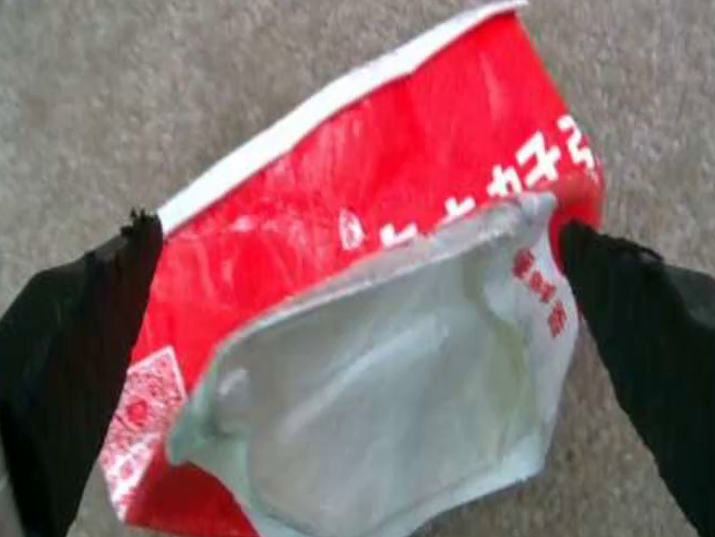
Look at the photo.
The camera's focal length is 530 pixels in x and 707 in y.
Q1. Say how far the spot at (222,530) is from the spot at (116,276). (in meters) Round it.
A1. 0.06 meters

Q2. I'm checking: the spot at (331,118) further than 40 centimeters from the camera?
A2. no

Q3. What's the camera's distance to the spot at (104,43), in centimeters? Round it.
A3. 19 centimeters

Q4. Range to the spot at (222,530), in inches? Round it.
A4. 6 inches

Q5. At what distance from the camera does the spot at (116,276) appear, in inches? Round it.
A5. 4 inches

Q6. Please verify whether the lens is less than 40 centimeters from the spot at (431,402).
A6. yes

